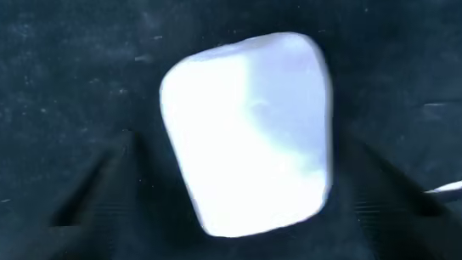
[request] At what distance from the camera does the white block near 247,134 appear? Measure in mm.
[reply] 103 millimeters
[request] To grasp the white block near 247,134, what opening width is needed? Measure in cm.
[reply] 6.3 centimeters
